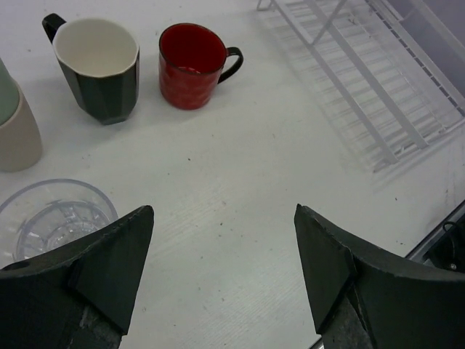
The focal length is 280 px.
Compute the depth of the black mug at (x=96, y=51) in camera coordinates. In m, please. The camera is 0.304 metres from the black mug at (x=96, y=51).
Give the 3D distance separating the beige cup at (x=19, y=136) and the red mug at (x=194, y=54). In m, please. Best guess: 0.255 metres.
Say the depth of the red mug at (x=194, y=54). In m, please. 0.424 metres from the camera.
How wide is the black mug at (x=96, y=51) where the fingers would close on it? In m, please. About 0.083 metres.
